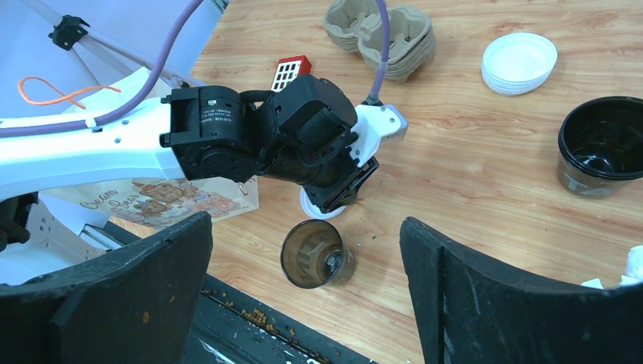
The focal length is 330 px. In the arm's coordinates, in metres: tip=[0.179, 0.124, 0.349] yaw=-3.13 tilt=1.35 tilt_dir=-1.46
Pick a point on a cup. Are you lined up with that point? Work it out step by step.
Cup: pixel (601, 129)
Spot straight below the gripper: (418, 295)
Gap right in the image: about 0.231 m
Gap up in the image: about 0.158 m
Image right, in the arm's axes = (cos(yaw), sin(yaw)) = (cos(-3.13), sin(-3.13)) = (-1.000, -0.012)
Image up, in the arm's axes = (-sin(yaw), cos(yaw)) = (0.012, -1.000)
Move = gap right * image right + gap up * image up = 0.231 * (-1.000, -0.012) + 0.158 * (0.012, -1.000) = (-0.229, -0.161) m
Goal = tip + move = (0.179, 0.124) + (-0.229, -0.161) = (-0.050, -0.037) m
Length of the move = sqrt((-0.229)^2 + (-0.161)^2) = 0.280 m
Lined up (within 0.02 m)? 0.280 >= 0.02, so no
